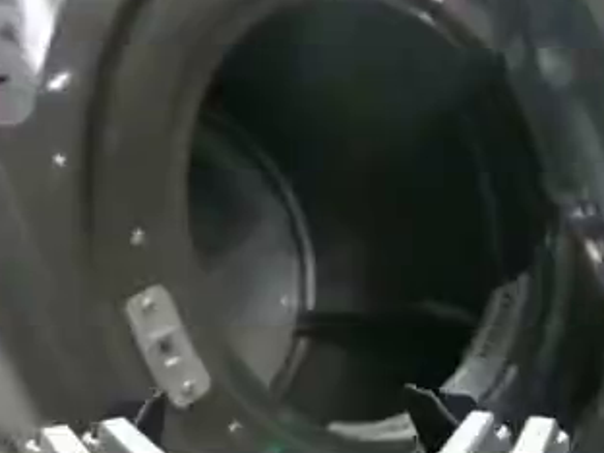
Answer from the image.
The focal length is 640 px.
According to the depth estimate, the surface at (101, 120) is forty-four centimetres from the camera.
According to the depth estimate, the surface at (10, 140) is forty centimetres from the camera.
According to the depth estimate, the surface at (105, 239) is forty-three centimetres from the camera.
